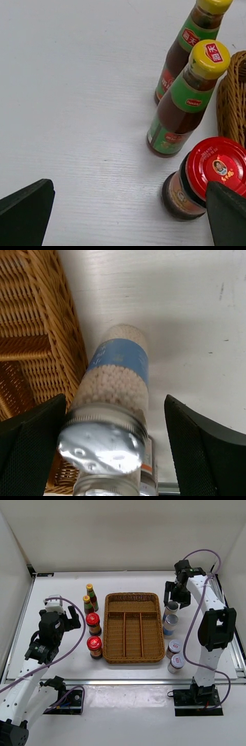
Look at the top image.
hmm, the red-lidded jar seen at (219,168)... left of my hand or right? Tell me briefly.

From what I can see, right.

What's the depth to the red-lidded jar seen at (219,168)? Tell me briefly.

Around 0.249 m.

